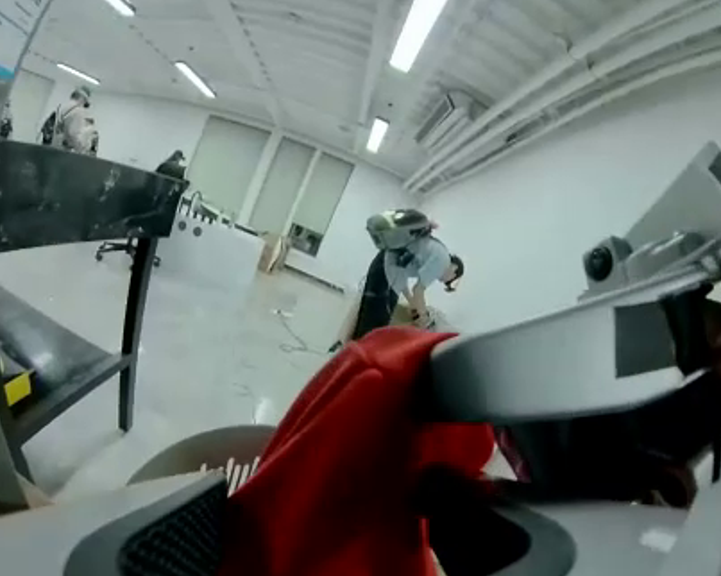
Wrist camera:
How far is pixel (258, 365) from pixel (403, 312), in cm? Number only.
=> 120.2
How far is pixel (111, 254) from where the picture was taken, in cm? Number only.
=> 204.6
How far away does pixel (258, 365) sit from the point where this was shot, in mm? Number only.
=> 1569
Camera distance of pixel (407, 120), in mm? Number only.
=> 3496
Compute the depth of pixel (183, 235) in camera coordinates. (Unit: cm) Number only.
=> 249.1
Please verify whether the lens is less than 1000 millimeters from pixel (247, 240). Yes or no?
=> no
